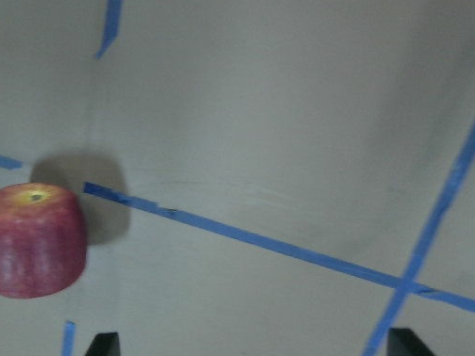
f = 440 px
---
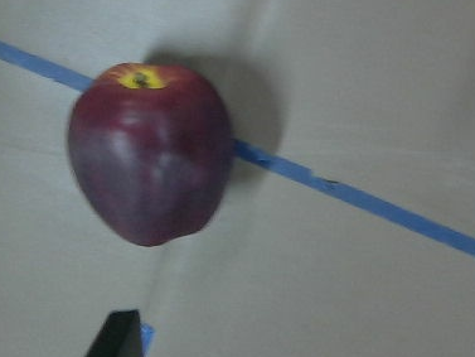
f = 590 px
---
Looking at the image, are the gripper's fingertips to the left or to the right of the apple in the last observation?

Right.

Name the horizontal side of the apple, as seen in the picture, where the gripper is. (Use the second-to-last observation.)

Right.

